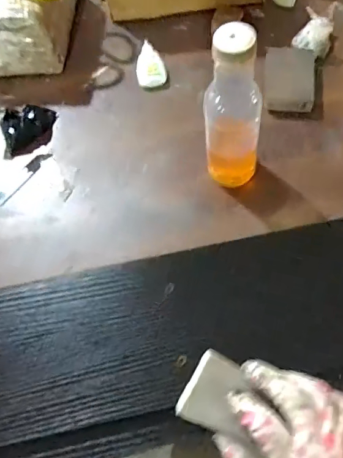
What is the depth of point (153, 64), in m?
0.64
